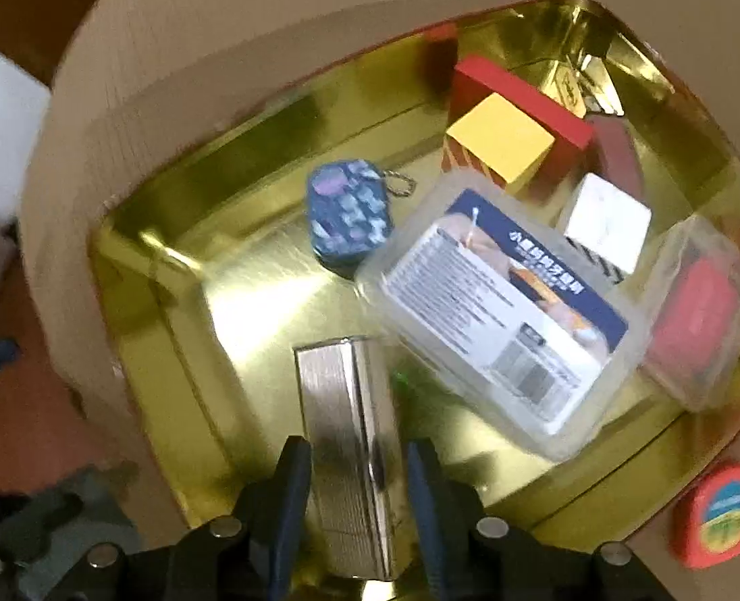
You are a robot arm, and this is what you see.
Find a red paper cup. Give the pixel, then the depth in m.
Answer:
This image doesn't seem to have a red paper cup in it.
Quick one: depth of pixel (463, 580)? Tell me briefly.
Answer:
0.063 metres.
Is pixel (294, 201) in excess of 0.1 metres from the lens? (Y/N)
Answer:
Y.
